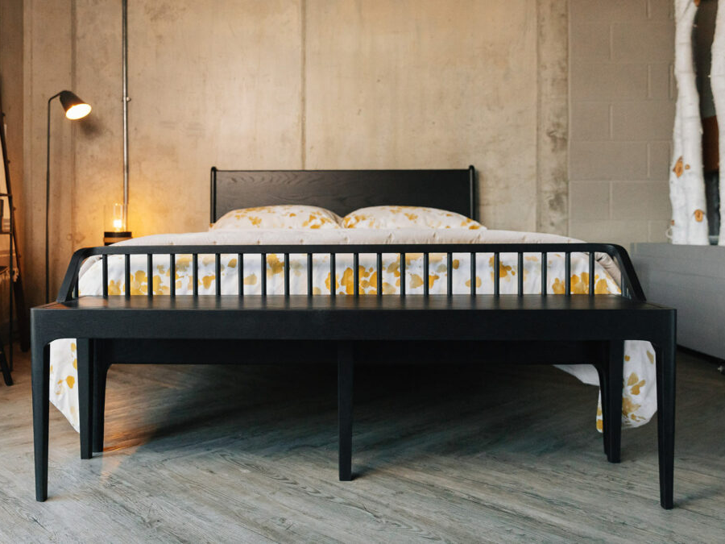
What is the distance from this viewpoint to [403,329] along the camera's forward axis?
1.59m

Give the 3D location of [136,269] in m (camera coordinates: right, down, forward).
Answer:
(-0.78, -0.01, 2.17)

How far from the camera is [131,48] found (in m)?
4.49

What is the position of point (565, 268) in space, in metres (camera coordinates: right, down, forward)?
(0.66, -0.01, 2.12)

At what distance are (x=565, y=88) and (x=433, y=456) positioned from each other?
131 inches

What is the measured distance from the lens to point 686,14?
3854 millimetres

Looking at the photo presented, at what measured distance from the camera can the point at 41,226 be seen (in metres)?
4.41

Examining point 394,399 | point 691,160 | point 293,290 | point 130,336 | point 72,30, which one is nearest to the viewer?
point 130,336

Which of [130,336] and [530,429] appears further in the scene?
[530,429]

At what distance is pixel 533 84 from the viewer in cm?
452

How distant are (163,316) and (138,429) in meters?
0.90

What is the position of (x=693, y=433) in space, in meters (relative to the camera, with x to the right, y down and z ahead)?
(1.18, 0.58, 2.33)

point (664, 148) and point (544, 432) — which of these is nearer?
point (544, 432)

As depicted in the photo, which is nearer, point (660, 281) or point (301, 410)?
point (301, 410)

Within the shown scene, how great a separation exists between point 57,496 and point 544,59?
4.08m

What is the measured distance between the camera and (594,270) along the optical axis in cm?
208

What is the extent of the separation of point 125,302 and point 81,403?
44 cm

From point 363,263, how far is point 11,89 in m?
3.29

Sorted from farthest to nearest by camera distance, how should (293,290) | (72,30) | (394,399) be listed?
(72,30), (394,399), (293,290)

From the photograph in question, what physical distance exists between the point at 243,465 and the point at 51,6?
13.0 ft

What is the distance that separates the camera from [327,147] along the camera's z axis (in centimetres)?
452

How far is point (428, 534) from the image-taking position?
59.0 inches

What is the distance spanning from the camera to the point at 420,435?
2.24 meters
